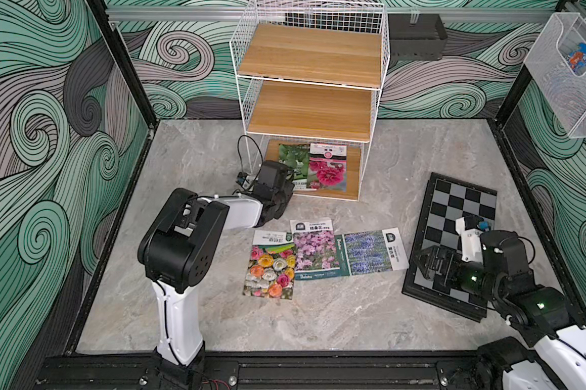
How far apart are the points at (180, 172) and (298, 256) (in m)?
0.452
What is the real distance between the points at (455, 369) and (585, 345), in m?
0.327
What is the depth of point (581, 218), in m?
0.922
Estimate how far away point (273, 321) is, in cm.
83.3
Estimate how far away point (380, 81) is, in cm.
72.6
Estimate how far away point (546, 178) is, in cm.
105.0
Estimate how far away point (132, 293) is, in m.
0.871
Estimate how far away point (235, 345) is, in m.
0.799
